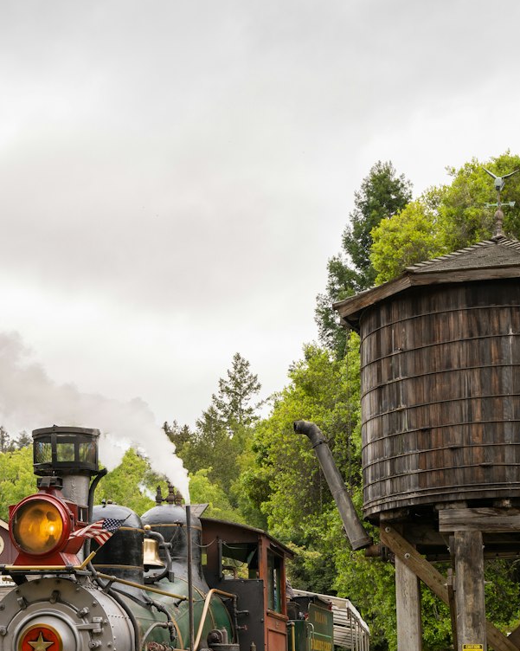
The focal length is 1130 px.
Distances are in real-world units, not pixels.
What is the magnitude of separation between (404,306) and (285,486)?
16.2 m

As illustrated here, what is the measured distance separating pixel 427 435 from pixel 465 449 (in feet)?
1.74

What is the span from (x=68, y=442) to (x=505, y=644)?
21.5 ft

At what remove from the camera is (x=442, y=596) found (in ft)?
46.9

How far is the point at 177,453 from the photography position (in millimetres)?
72021

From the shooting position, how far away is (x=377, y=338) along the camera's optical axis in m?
14.4

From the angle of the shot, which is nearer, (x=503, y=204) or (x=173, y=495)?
(x=173, y=495)

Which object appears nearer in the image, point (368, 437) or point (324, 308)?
point (368, 437)

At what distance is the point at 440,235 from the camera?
2587cm

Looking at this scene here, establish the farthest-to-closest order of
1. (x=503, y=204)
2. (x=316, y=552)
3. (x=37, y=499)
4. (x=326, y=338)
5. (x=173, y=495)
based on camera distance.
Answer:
(x=326, y=338) → (x=316, y=552) → (x=503, y=204) → (x=173, y=495) → (x=37, y=499)

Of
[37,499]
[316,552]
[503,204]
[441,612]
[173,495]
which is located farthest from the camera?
[316,552]

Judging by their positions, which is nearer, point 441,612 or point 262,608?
point 262,608

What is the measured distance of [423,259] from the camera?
1018 inches

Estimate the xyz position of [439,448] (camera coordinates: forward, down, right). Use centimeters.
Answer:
(1330, 146, 213)

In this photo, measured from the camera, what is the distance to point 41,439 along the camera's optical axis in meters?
10.2

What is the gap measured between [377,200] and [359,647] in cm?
2999

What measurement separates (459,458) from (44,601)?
549 centimetres

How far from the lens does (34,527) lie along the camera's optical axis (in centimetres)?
963

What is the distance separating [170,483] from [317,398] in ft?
58.4

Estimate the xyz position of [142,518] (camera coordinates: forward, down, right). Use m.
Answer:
(12.21, 2.11, -1.29)

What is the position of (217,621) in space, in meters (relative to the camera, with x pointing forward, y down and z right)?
(12.18, 3.24, -0.47)

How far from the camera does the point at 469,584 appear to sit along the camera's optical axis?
1299 centimetres

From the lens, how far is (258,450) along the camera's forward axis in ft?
147
